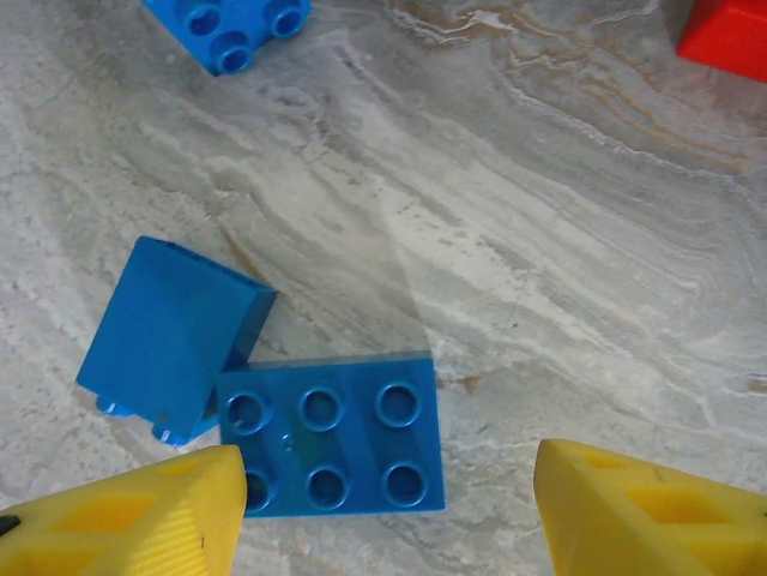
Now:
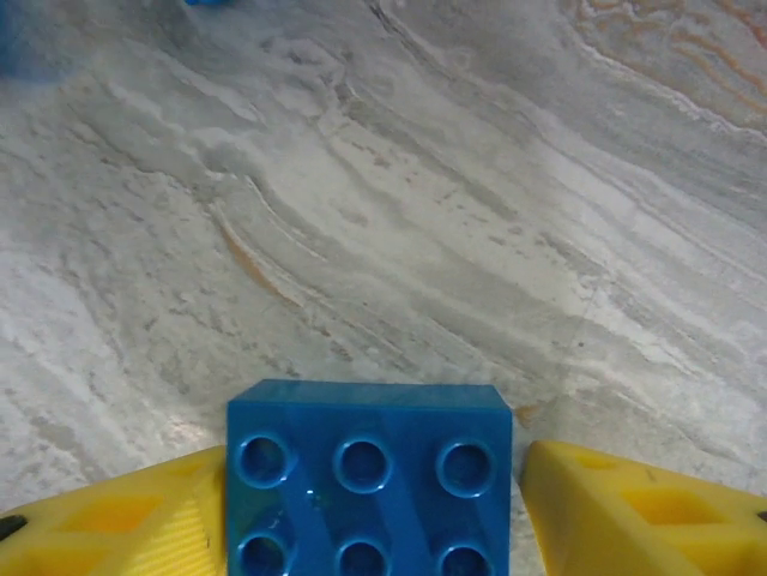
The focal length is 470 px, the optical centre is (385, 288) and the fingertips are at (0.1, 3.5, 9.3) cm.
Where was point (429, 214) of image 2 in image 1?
[392, 222]
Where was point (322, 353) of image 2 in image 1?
[307, 335]
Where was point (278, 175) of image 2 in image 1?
[272, 193]
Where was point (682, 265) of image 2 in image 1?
[595, 260]
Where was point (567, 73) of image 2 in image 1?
[500, 110]
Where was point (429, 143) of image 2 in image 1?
[391, 166]
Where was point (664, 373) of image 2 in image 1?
[583, 348]
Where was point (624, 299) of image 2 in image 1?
[549, 288]
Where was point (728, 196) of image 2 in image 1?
[629, 205]
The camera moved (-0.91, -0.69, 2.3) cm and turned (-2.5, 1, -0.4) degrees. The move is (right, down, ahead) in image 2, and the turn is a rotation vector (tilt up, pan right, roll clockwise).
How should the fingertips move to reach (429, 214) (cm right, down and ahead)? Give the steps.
Match in image 1: (392, 222)
Lens distortion: small
Without the rotation = (392, 222) rotated by (2.5, -1, 0.4) degrees = (384, 201)
Disparity in x = 384 − 429 = -45 px
Pixels from centre = 384 − 385 = -1 px
Depth = (focal length × move right − pixels from centre × move ahead) ÷ disparity = (470 × (-0.91) − (-1) × 2.3) ÷ (-45) = (-427.7 − (-2.3)) ÷ (-45) = -425.4 ÷ (-45) = 9.5 cm
Right of the camera = (x − centre x) × depth ÷ focal length = (429 − 385) × 9.5 ÷ 470 = 0.9 cm
Down from the camera = (y − centre y) × depth ÷ focal length = (214 − 288) × 9.5 ÷ 470 = -1.5 cm
Offset = (right, down, depth) − fingertips = (0.9, -1.5, 9.5) − (0.1, 3.5, 9.3) = (0.8, -5.0, 0.2) cm
Is that point where the fingertips would close? no
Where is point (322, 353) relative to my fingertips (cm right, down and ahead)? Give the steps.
Match in image 1: (307, 335)
Lens distortion: small
Without the rotation = (307, 335) rotated by (2.5, -1, 0.4) degrees = (299, 314)
Disparity in y = 314 − 353 = -39 px
Pixels from centre = 314 − 288 = 26 px
Depth = (focal length × move down − pixels from centre × move ahead) ÷ disparity = (470 × (-0.69) − 26 × 2.3) ÷ (-39) = (-324.3 − 59.8) ÷ (-39) = -384.1 ÷ (-39) = 9.8 cm
Right of the camera = (x − centre x) × depth ÷ focal length = (322 − 385) × 9.8 ÷ 470 = -1.3 cm
Down from the camera = (y − centre y) × depth ÷ focal length = (353 − 288) × 9.8 ÷ 470 = 1.4 cm
Offset = (right, down, depth) − fingertips = (-1.3, 1.4, 9.8) − (0.1, 3.5, 9.3) = (-1.4, -2.1, 0.5) cm
Is that point where the fingertips would close? maybe
